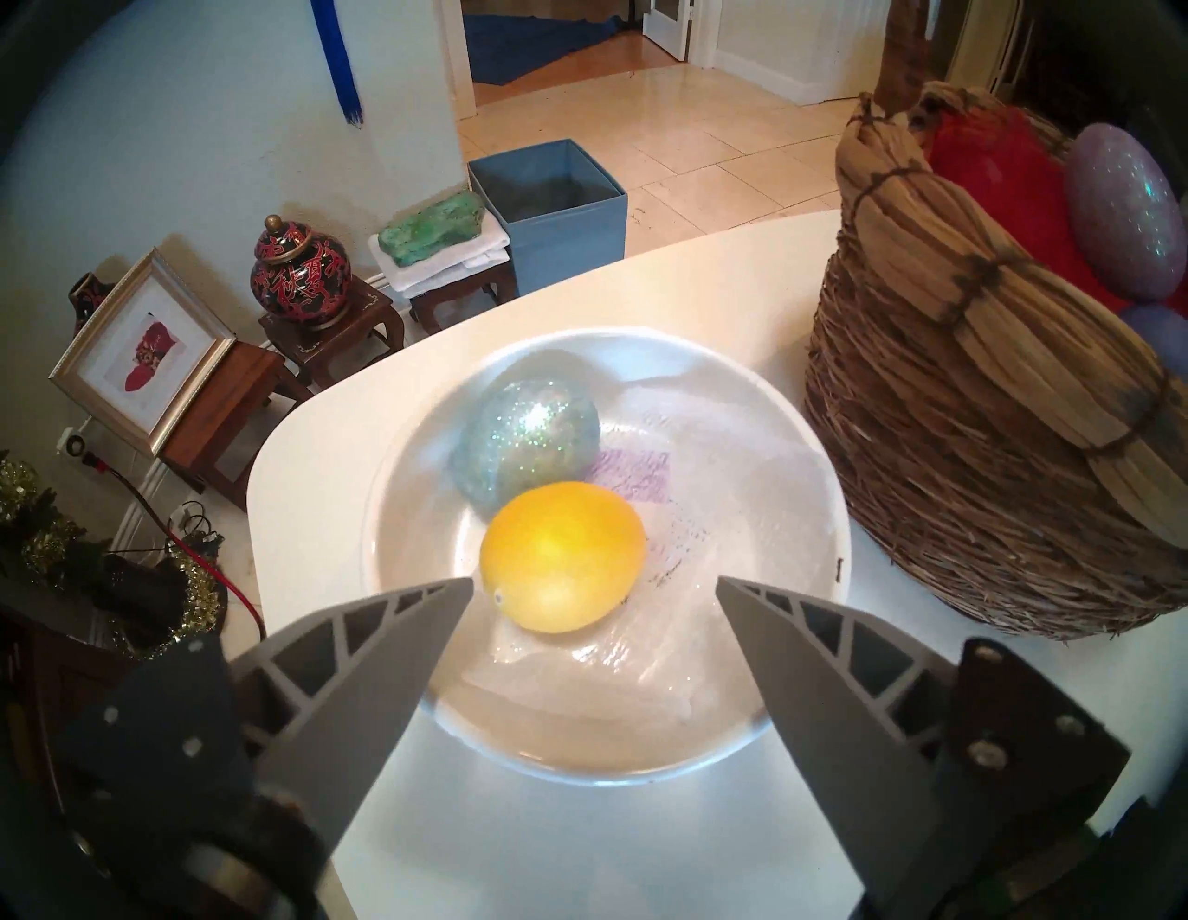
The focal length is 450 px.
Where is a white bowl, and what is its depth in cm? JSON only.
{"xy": [808, 449], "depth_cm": 13.4}
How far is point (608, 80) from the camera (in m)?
2.349
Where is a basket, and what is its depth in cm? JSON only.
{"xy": [953, 490], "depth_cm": 11.8}
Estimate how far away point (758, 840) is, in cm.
12.5
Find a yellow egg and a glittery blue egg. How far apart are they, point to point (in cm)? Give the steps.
Yellow egg: at (561, 557), depth ≈ 11.7 cm
Glittery blue egg: at (528, 436), depth ≈ 14.1 cm
Gap across the image ≈ 3.5 cm
Depth gap = 14.1 - 11.7 = 2.4 cm
Total distance = √(gap across the image² + depth gap²) = √(3.5² + 2.4²) = 4.2 cm
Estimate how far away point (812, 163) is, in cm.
184.9
